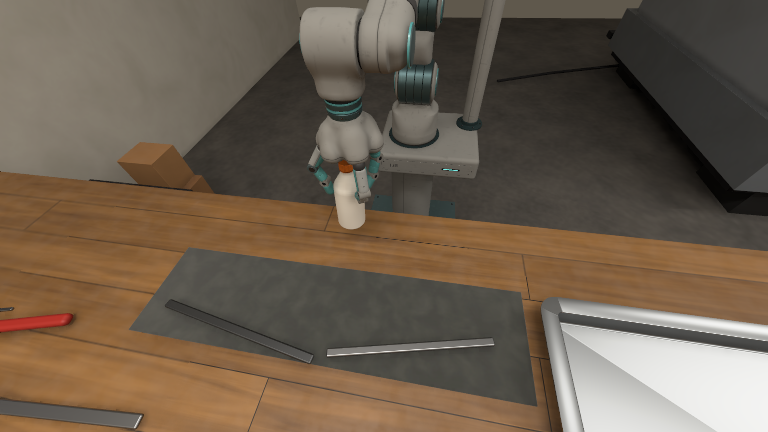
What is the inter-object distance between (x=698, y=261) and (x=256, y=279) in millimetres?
1063

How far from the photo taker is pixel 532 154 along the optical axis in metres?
2.285

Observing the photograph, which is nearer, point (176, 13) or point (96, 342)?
point (96, 342)

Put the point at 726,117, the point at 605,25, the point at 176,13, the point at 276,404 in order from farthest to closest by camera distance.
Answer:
the point at 605,25, the point at 176,13, the point at 726,117, the point at 276,404

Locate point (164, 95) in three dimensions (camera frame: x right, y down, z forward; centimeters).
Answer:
(-173.0, -95.0, 222.4)

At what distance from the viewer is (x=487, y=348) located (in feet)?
1.857

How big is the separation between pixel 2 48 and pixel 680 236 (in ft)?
12.519

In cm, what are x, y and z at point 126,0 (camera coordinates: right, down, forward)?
(-172.5, -144.4, 189.0)

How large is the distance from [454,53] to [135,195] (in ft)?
12.550

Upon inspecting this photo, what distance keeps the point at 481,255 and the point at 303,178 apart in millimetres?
1783

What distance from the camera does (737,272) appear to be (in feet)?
2.138

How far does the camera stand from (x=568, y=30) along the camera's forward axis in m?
4.010

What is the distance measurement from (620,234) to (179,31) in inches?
140.37

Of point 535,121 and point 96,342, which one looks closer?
point 96,342

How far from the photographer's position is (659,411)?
1.594 feet

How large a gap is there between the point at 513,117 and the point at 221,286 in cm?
276.0

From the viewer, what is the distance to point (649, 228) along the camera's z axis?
177.5 centimetres

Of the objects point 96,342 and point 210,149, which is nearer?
point 96,342

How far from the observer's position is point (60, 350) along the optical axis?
60.1 cm

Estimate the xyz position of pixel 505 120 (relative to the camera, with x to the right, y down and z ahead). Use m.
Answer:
(1.126, -0.885, 2.615)

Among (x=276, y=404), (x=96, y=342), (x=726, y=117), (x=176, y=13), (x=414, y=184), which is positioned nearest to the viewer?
(x=276, y=404)

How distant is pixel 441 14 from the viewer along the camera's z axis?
0.702 metres

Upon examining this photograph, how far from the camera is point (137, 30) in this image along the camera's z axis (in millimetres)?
1978
